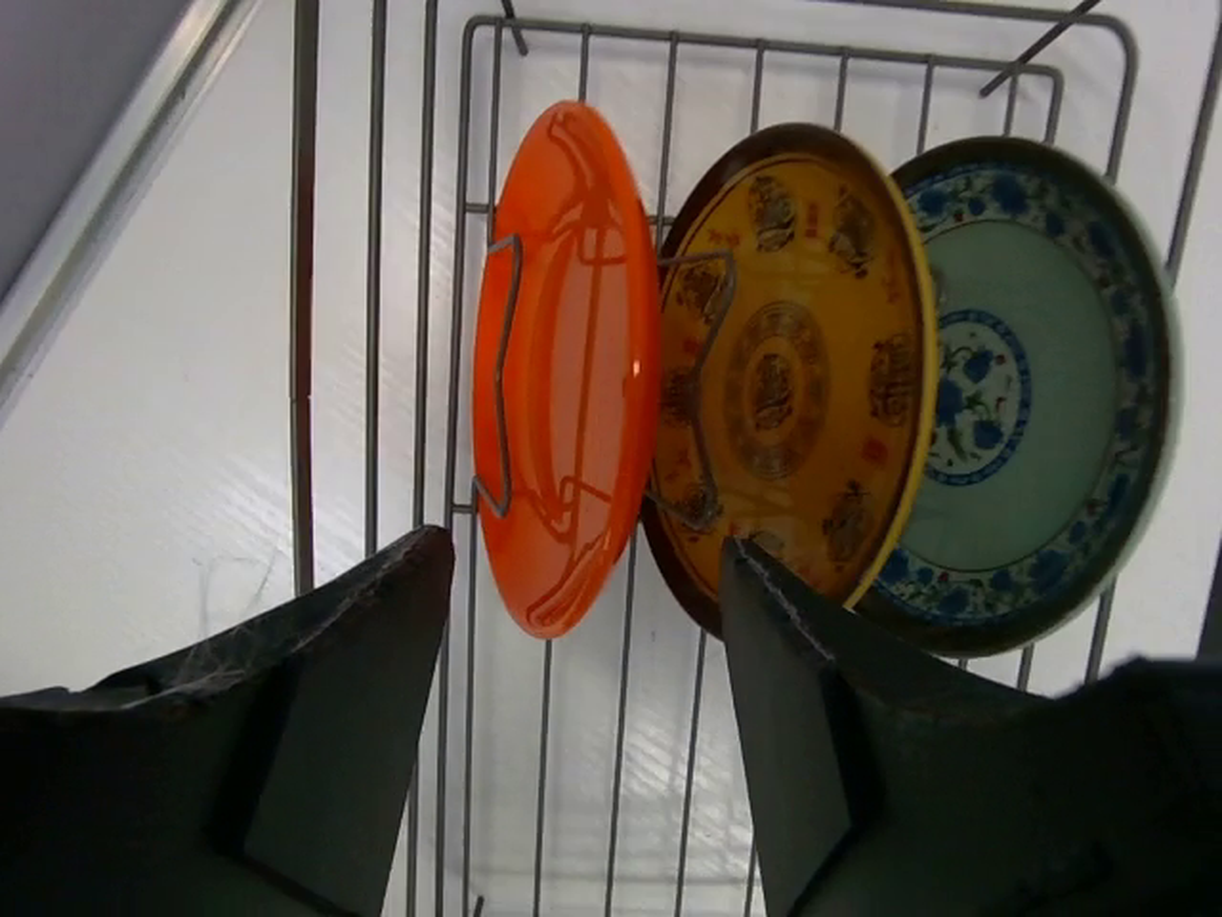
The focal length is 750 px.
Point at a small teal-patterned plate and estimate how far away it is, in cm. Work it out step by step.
Location: (1051, 449)
Opposite edges: (1004, 648), (1047, 147)
Size in pixels = sqrt((1047 - 1004)^2 + (648 - 147)^2) = 503 px
Actual size: about 12.9 cm
Distance = focal length * actual size / size in pixels = 750 * 12.9 / 503 = 19.2 cm
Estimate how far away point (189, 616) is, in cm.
31.3
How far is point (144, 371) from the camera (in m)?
0.296
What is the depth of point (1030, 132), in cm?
28.9
